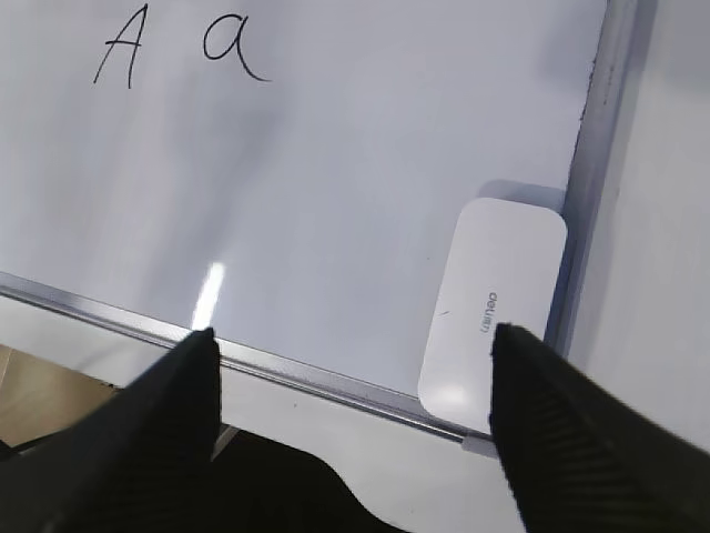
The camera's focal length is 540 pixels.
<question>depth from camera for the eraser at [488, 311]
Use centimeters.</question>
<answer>31.2 centimeters</answer>
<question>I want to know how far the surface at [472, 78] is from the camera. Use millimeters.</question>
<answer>372 millimeters</answer>
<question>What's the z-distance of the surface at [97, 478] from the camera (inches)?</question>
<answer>2.7 inches</answer>
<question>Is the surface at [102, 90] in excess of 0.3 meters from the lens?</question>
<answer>yes</answer>
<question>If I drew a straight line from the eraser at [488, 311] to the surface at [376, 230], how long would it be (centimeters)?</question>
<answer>9.9 centimeters</answer>
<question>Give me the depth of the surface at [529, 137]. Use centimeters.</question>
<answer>35.3 centimeters</answer>
